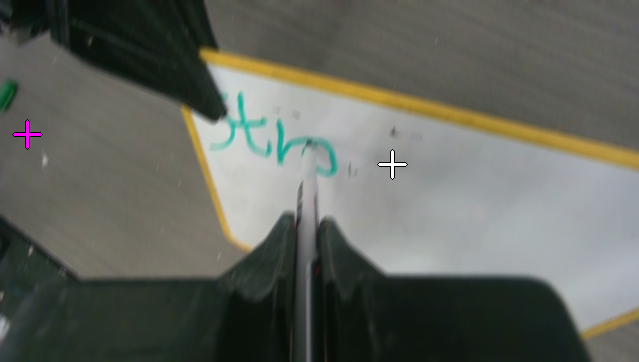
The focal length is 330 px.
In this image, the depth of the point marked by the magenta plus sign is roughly 16.6 in.
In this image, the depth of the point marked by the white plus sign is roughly 6.9 in.
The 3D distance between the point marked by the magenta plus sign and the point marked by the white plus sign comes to 19.2 in.
